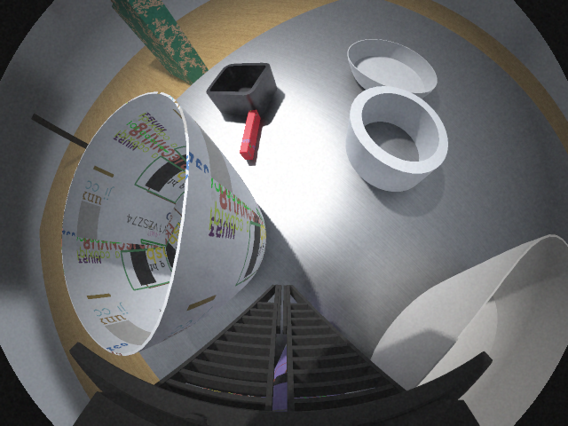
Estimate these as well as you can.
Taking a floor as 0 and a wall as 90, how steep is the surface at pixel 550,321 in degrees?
76 deg

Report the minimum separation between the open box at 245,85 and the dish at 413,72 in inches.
3.9in

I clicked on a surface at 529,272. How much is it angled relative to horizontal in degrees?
74 deg

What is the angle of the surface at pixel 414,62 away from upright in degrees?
18 deg

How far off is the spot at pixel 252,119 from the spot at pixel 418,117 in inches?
7.1in

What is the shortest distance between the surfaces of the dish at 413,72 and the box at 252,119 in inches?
5.2in

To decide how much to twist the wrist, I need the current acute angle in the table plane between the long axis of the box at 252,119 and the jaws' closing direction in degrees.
86 deg

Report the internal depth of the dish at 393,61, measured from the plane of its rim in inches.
1.1in

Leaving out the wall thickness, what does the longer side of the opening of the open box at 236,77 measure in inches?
2.4in

